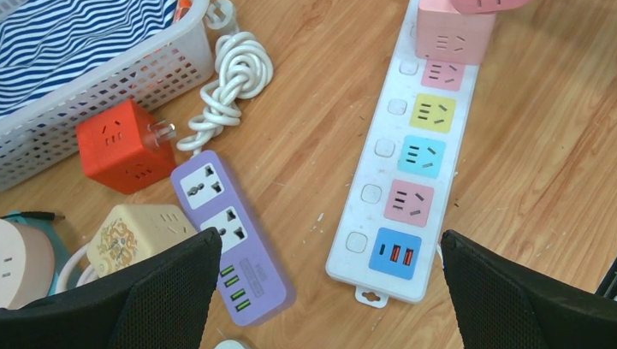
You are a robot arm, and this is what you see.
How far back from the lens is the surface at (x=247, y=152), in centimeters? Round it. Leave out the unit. 38
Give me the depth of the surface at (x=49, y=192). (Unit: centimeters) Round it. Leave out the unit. 41
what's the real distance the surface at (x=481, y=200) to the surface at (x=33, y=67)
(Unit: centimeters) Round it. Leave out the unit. 46
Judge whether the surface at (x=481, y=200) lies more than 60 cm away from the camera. no
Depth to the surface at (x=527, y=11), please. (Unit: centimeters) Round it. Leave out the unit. 36
